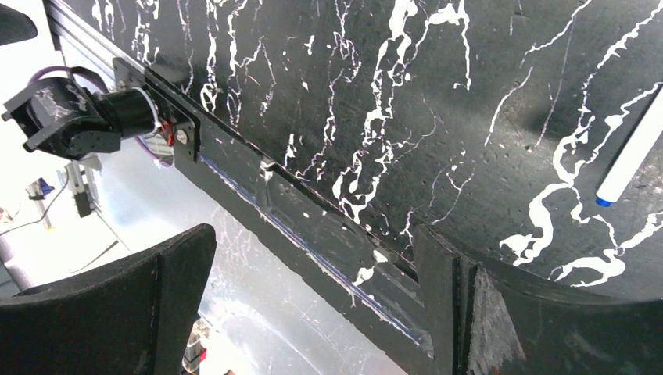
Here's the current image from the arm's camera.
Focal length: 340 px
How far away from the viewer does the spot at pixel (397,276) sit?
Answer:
32.7 centimetres from the camera.
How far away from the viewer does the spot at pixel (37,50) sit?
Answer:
59.4 centimetres from the camera.
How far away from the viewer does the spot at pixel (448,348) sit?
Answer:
10.8 centimetres from the camera.
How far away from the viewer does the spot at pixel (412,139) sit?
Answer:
25.7 centimetres from the camera.
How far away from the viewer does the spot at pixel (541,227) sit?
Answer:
22.5 centimetres from the camera.
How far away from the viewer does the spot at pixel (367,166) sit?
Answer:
29.4 centimetres from the camera.
